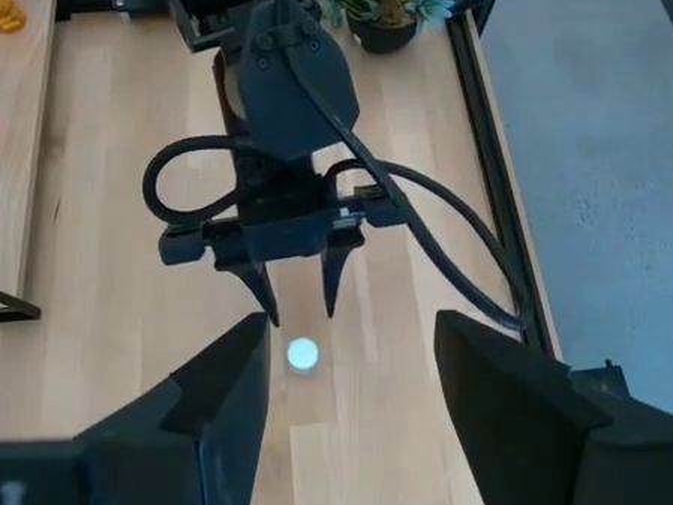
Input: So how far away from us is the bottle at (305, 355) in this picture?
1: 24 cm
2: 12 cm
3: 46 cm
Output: 3: 46 cm
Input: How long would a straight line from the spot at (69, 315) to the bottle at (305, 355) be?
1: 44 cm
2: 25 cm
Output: 2: 25 cm
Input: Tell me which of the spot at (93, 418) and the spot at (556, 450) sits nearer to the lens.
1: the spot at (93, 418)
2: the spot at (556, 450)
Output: 2: the spot at (556, 450)
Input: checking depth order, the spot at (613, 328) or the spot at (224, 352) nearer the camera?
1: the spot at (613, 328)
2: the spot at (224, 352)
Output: 2: the spot at (224, 352)
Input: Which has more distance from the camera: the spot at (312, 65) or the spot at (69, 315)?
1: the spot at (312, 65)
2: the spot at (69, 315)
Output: 2: the spot at (69, 315)
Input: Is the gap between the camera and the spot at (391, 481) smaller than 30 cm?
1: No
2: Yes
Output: 1: No
